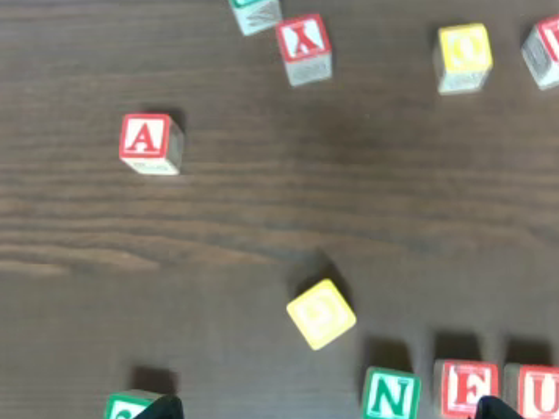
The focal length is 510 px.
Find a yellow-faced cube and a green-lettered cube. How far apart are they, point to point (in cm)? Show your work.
Yellow-faced cube: at (321, 313), depth ≈ 29.2 cm
Green-lettered cube: at (390, 399), depth ≈ 28.1 cm
Offset in the image plane ≈ 6.0 cm
Depth offset = 29.2 - 28.1 = 1.1 cm
Total distance = √(offset in the image plane² + depth offset²) = √(6.0² + 1.1²) = 6.1 cm
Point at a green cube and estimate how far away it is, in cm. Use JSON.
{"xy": [126, 402], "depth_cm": 28.6}
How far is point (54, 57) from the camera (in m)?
0.365
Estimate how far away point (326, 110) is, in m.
0.347
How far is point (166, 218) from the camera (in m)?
0.338
